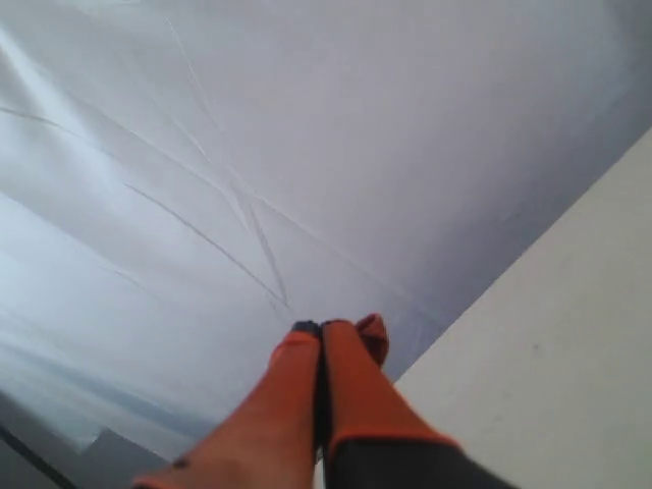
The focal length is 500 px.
Relative to the camera, is the spot at pixel (388, 232) farther off than the spot at pixel (607, 453)? Answer yes or no.
Answer: Yes.
how far away is the spot at pixel (642, 399) from the camera in this shot
Use cm.
Answer: 35.9 centimeters.
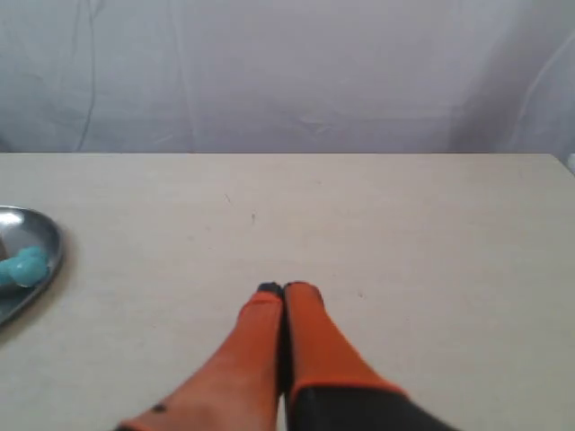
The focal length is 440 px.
Relative to the camera, is the spot at pixel (314, 382) farther off than the spot at pixel (499, 51)? Answer yes or no.
Answer: No.
how far away is the spot at pixel (279, 74) from the camera in this shot
Use cm.
Answer: 75.4 centimeters.
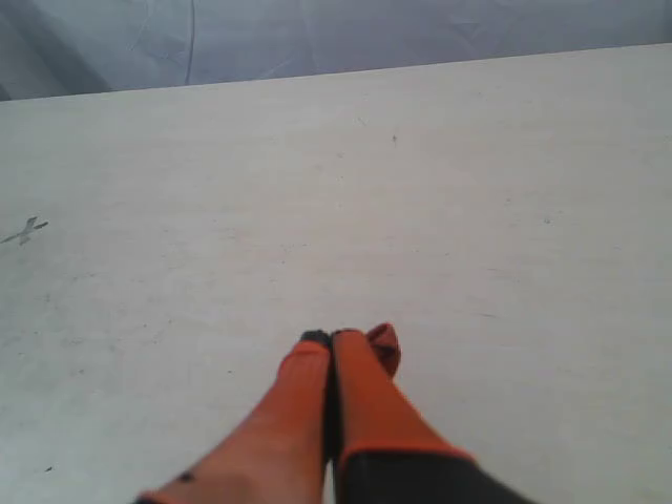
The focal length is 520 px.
Relative to the camera, is the spot at pixel (358, 128) farther off than the spot at pixel (479, 56)? Answer yes or no.
Answer: No.
how far away is the spot at pixel (408, 186) from the camera in this shot
Use cm.
Answer: 44.8 centimeters.
